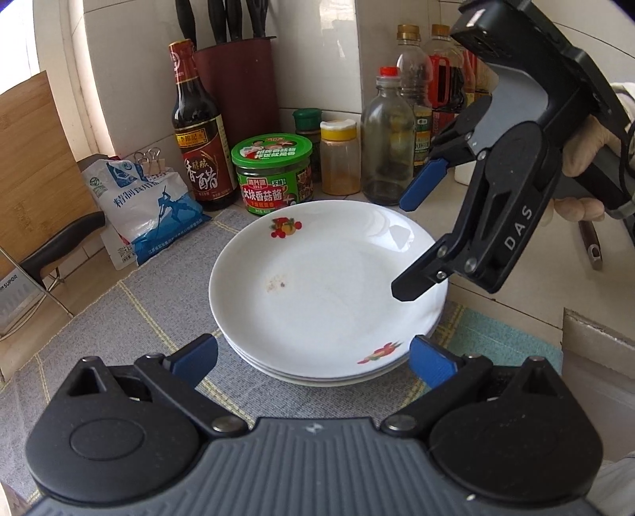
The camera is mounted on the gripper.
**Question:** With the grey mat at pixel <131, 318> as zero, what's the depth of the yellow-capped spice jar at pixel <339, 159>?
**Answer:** 112 millimeters

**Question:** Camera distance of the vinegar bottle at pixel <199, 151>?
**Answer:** 343 millimeters

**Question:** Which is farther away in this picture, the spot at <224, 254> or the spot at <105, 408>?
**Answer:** The spot at <224, 254>

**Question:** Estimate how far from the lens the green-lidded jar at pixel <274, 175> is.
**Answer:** 334 millimeters

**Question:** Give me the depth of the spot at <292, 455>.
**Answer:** 47 millimeters

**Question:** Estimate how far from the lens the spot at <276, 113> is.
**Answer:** 418 millimeters

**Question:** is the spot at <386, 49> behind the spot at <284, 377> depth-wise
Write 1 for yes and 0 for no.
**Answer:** 1

